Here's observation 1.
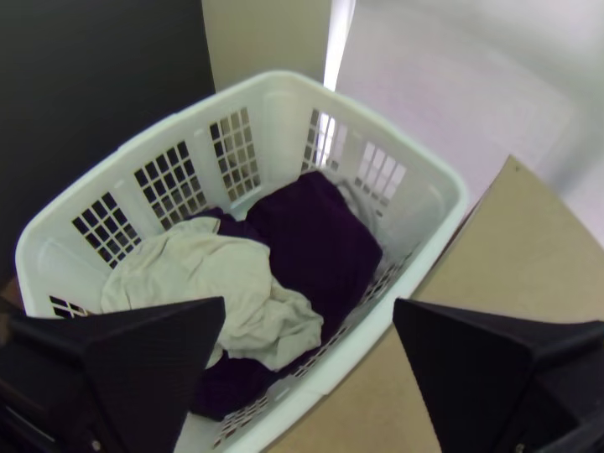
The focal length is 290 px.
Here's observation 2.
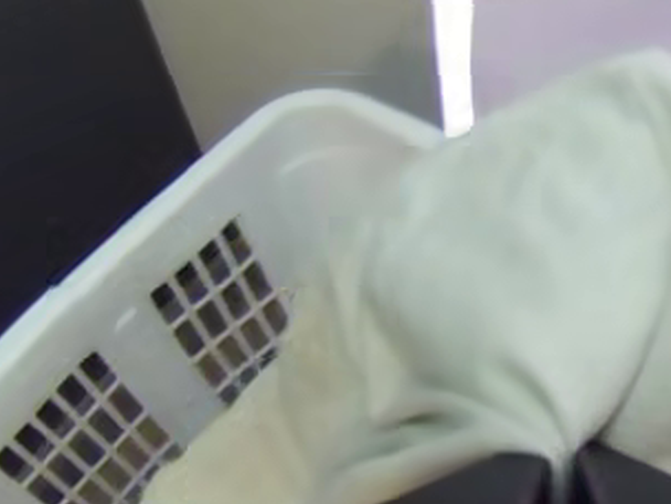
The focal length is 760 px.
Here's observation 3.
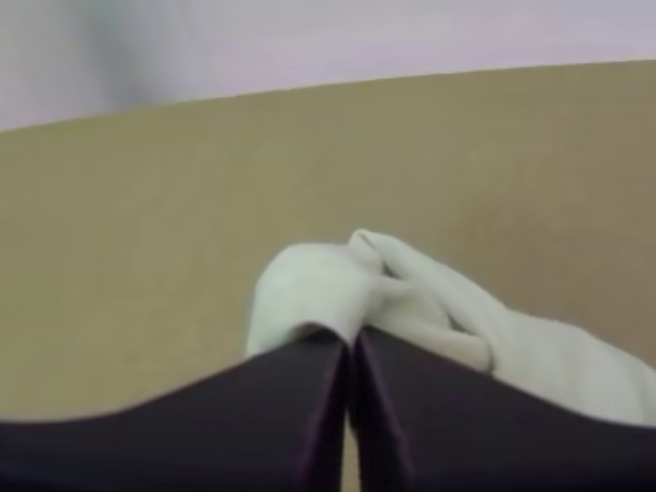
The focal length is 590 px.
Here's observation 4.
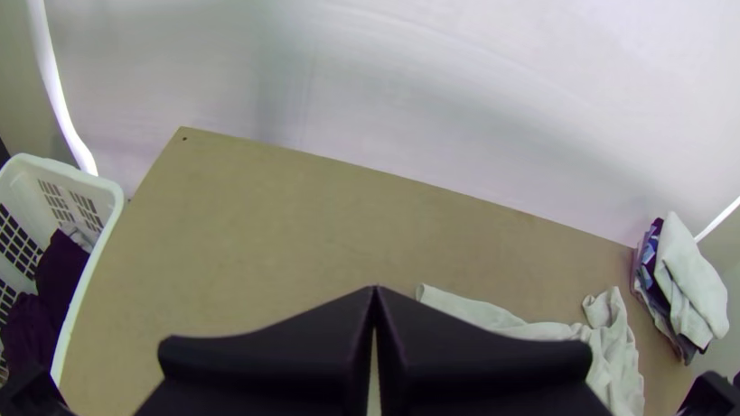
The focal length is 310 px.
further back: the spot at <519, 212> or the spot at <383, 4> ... the spot at <519, 212>
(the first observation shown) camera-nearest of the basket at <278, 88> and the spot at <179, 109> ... the basket at <278, 88>
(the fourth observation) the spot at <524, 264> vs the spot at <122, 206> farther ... the spot at <524, 264>
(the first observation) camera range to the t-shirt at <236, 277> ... 399 millimeters
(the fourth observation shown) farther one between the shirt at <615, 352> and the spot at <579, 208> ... the spot at <579, 208>
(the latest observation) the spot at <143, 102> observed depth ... 437 millimeters
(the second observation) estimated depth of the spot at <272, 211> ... 525 millimeters
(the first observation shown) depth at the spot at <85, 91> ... 633 millimeters
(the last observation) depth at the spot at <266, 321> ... 300 millimeters
